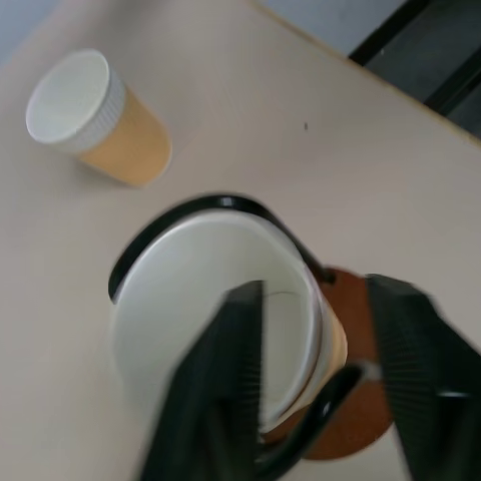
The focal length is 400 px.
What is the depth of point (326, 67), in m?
0.270
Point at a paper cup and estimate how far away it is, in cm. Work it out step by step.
Location: (82, 112)
Endpoints: (68, 153), (134, 96)
Size in the image = √((134 − 68)² + (153 − 96)²) = 87 px
Actual size ≈ 5.6 cm
Depth = focal length × actual size ÷ size in the image = 400 × 5.6 ÷ 87 = 25.7 cm
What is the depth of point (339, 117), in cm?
25.5
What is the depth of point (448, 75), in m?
0.907
